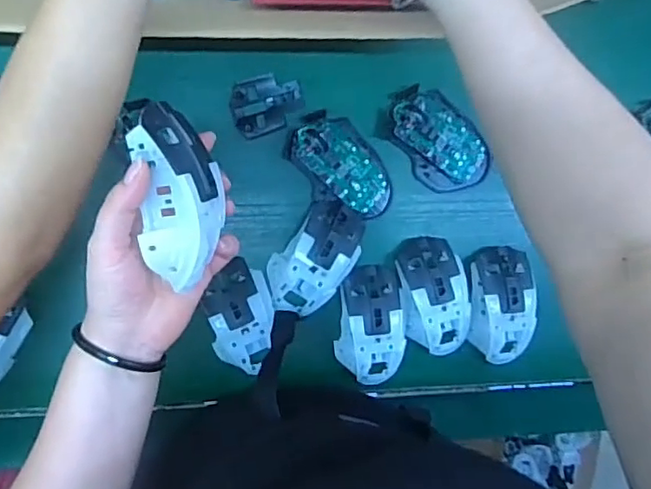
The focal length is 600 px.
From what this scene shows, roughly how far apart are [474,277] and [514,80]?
28.2 cm

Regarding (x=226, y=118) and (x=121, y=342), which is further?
(x=226, y=118)

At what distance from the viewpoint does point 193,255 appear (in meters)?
0.35

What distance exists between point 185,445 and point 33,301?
20.7cm

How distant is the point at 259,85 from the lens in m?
0.56

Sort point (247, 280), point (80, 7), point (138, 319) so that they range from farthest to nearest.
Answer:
point (247, 280) → point (138, 319) → point (80, 7)

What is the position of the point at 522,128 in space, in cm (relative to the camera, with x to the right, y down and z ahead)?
(11.3, -6.8, 37.3)

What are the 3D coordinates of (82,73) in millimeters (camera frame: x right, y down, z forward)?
(-136, -95, 320)

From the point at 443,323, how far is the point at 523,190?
0.24m

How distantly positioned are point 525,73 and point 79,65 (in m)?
0.25

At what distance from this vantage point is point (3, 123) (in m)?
0.31

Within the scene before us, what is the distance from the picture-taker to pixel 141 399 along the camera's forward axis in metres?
0.36

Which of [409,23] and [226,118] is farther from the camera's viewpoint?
[226,118]

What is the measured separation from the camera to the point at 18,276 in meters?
0.34

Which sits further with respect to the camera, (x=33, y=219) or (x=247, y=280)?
(x=247, y=280)

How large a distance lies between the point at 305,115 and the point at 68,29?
0.934ft

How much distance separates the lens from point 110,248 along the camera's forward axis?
1.082 ft

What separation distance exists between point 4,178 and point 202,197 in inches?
4.35

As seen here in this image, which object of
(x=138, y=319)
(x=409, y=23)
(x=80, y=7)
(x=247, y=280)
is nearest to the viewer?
(x=80, y=7)

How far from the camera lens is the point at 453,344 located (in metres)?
0.61

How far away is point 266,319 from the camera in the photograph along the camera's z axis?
546 millimetres

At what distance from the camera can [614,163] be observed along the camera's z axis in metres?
0.36

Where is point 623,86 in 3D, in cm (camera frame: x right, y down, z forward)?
(36.0, -19.3, 79.8)
